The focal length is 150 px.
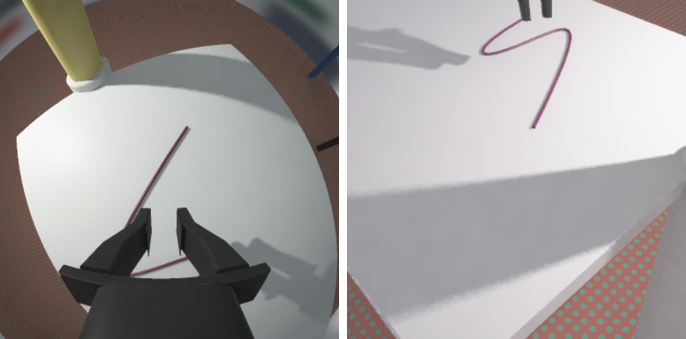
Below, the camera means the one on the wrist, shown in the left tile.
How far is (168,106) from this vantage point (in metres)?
0.223

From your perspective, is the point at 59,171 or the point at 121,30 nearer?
the point at 59,171

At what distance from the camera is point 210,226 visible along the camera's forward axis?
19.2 centimetres

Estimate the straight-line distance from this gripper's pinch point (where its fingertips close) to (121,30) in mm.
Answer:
2196

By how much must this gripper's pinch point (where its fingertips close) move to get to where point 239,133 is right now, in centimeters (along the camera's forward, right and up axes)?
(10.9, 12.0, 10.0)

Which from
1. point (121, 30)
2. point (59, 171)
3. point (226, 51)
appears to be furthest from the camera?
point (121, 30)

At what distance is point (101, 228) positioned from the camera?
0.593 feet

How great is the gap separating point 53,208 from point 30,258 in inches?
51.73

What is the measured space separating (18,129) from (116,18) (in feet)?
6.642

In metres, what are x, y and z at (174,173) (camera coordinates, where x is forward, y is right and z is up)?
(0.203, 0.007, -0.005)

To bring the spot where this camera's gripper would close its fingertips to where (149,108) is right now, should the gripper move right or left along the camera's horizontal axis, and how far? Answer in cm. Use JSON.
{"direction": "left", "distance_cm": 2.6}

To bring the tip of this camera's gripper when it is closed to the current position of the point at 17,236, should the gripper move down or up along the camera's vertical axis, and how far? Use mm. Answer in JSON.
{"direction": "down", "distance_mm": 546}

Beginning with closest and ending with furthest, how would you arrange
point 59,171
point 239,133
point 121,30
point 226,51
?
point 59,171, point 239,133, point 226,51, point 121,30

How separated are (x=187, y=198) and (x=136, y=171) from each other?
7.8 cm

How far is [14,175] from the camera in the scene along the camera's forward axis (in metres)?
0.832

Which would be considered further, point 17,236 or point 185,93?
point 17,236

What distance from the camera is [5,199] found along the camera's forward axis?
775 millimetres

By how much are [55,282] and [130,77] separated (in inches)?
55.95

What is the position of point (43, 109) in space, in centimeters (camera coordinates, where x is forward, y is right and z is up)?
(96.9, -116.4, 56.3)

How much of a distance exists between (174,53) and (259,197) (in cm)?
32.1

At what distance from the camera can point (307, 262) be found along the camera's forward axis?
0.609ft

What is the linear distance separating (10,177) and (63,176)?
143.4cm

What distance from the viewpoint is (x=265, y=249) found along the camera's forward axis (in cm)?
18.9

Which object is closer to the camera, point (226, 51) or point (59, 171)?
point (59, 171)

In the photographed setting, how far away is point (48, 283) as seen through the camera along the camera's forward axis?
0.686 m

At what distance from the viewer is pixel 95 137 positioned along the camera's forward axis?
0.672 ft

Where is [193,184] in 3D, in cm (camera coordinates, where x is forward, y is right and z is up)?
(20.2, 3.3, -2.0)
